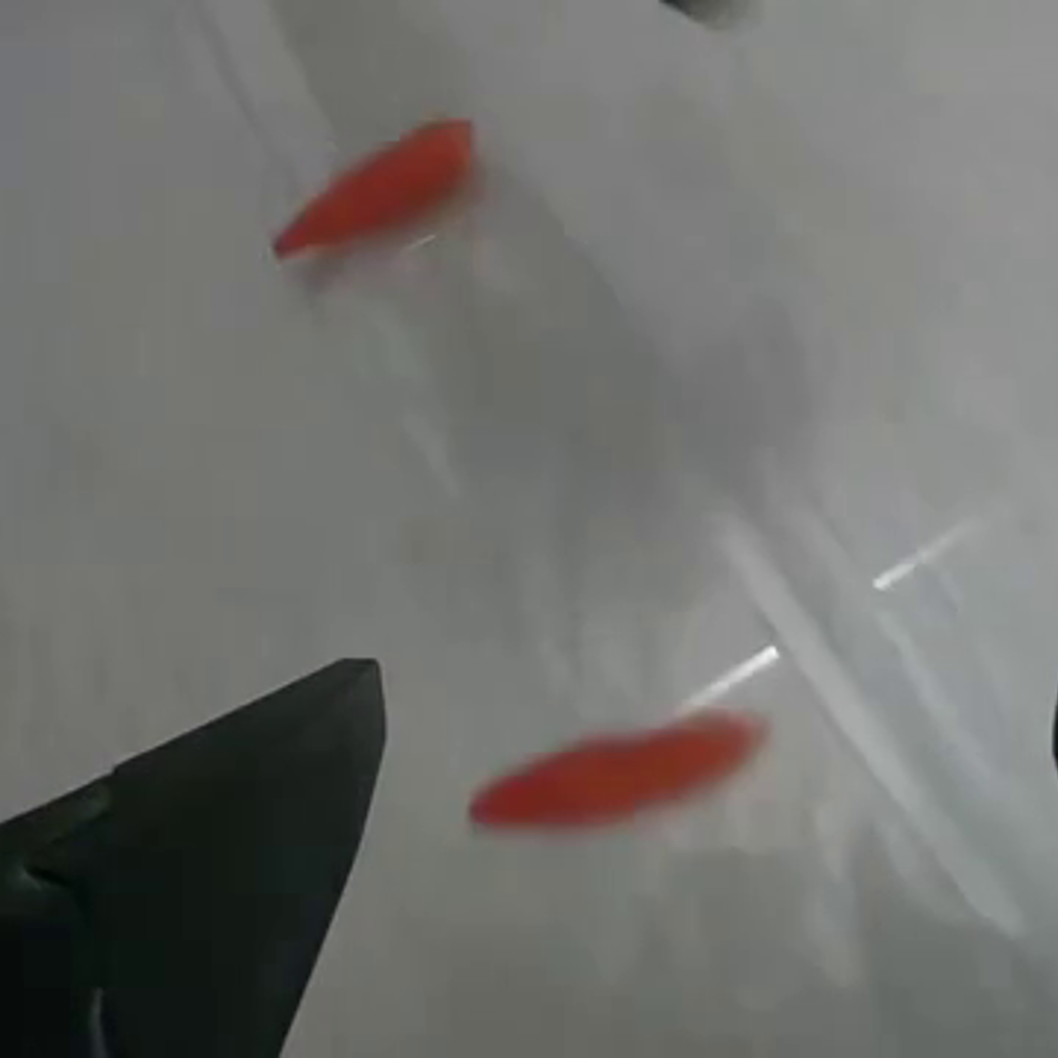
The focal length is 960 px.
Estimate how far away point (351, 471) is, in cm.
22.0
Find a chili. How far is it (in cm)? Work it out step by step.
Pixel: (618, 771)
Edge pixels: (471, 816), (765, 735)
Size in pixels = √((765 - 471)² + (816 - 735)²) = 305 px
True size ≈ 6.1 cm
Depth = focal length × true size / size in pixels = 960 × 6.1 / 305 = 19.2 cm
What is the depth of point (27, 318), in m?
0.24
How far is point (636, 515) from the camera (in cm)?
21.0
